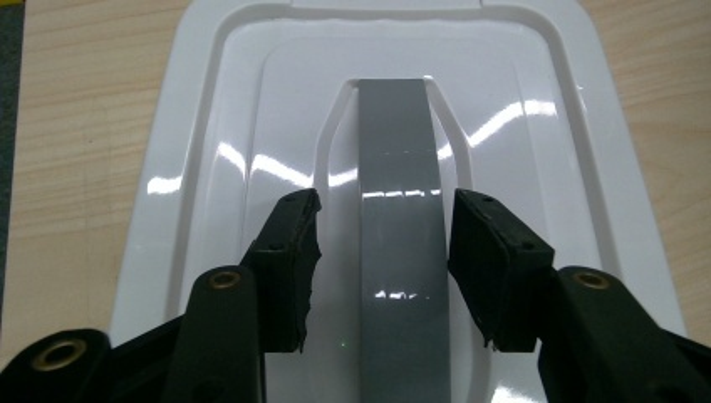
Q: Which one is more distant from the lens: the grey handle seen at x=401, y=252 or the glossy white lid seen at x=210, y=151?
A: The glossy white lid is further.
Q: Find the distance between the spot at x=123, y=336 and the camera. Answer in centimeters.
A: About 11.1 centimeters.
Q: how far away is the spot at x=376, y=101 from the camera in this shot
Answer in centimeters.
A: About 12.8 centimeters from the camera.
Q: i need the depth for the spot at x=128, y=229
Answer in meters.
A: Its depth is about 0.130 meters.
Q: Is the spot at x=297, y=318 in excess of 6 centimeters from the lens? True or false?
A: true
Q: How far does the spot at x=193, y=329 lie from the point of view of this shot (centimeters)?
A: I'd estimate 5.7 centimeters.
